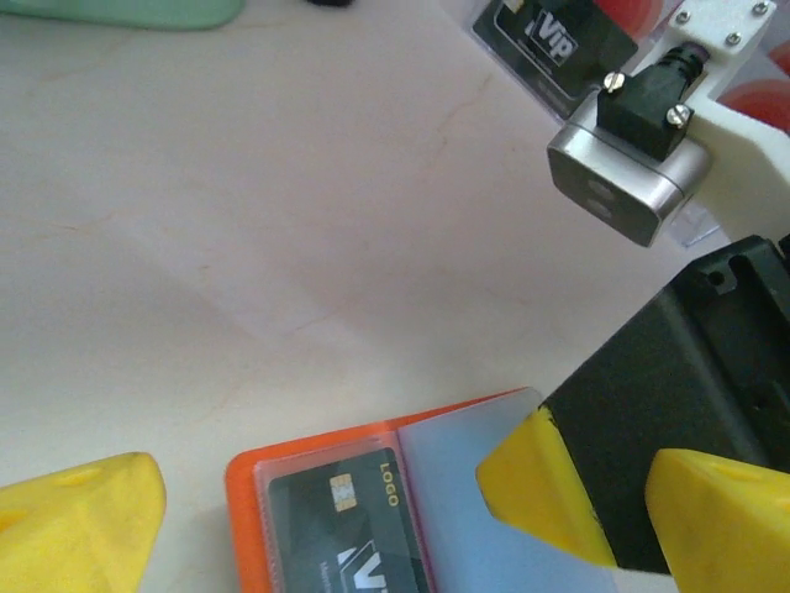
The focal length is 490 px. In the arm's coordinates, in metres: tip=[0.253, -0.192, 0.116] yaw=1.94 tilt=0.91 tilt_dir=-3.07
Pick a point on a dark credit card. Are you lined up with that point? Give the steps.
Dark credit card: pixel (341, 518)
Going straight down, the gripper lands at: (325, 489)
Gap right in the picture ≈ 0.005 m
Gap up in the picture ≈ -0.008 m
Picture right, in the arm's axes = (cos(yaw), sin(yaw)) = (cos(1.94), sin(1.94)) = (-0.361, 0.933)
Picture up, in the arm's axes = (-sin(yaw), cos(yaw)) = (-0.933, -0.361)
Move = gap right × picture right + gap up × picture up = 0.005 × (-0.361, 0.933) + (-0.008) × (-0.933, -0.361) = (0.006, 0.008) m
Target = tip + move = (0.253, -0.192) + (0.006, 0.008) = (0.259, -0.184) m
Length of the move = √(0.006² + 0.008²) = 0.010 m
Lined up (within 0.02 m)? 0.010 < 0.02, so yes
